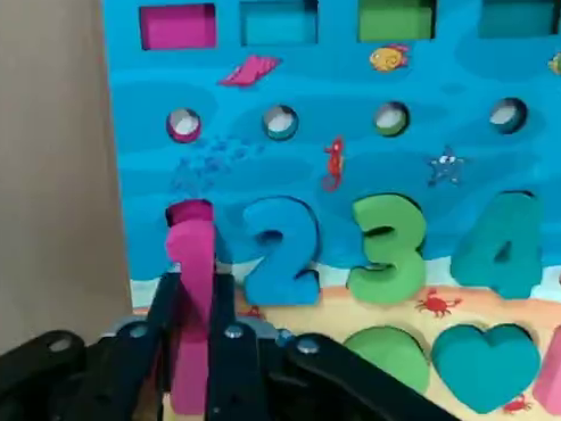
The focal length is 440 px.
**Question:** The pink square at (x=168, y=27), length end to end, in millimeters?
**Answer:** 25

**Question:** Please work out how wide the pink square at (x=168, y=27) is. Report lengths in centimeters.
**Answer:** 1.4

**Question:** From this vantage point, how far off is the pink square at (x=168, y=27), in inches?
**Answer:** 5.9

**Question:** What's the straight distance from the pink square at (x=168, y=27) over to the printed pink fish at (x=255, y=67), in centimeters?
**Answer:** 3.2

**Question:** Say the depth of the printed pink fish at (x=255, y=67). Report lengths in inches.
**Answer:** 5.9

